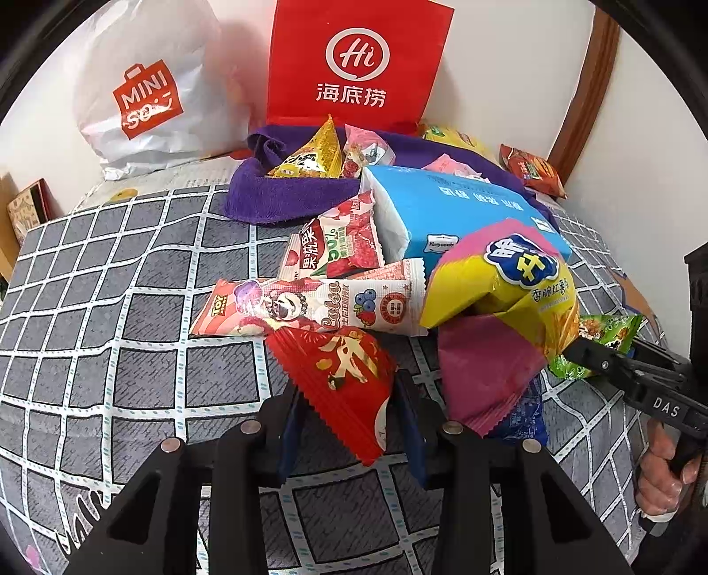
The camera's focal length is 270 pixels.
camera range to the spot at pixel [565, 286]: 92 mm
camera depth of the spot at pixel [511, 129]: 435 mm
range to the spot at pixel [354, 445]: 77 mm
line length the spot at pixel [204, 216] to the spot at pixel [249, 500]: 206 mm
distance between the spot at pixel [565, 286] and the spot at pixel [140, 160]: 447 mm
